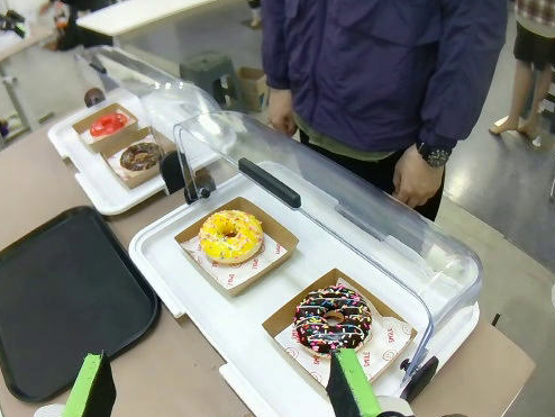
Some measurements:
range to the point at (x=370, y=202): 401 mm.
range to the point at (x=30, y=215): 703 mm.
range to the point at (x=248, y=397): 410 mm.
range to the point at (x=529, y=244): 1451 mm.
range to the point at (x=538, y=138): 1857 mm.
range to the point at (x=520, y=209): 1593 mm.
